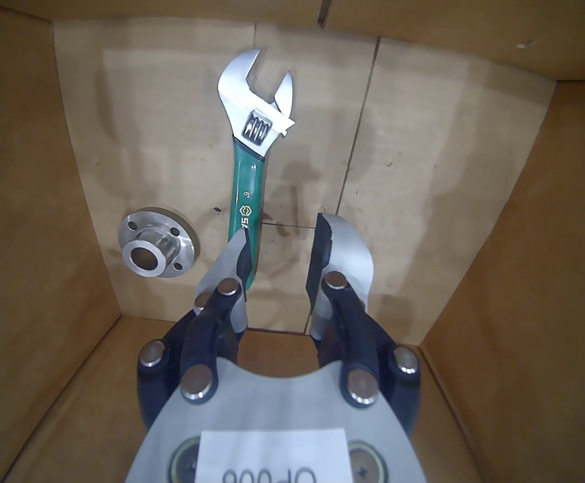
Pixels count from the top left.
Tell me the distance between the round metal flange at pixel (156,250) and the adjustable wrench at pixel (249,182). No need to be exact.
8 cm
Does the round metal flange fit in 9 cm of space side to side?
Yes
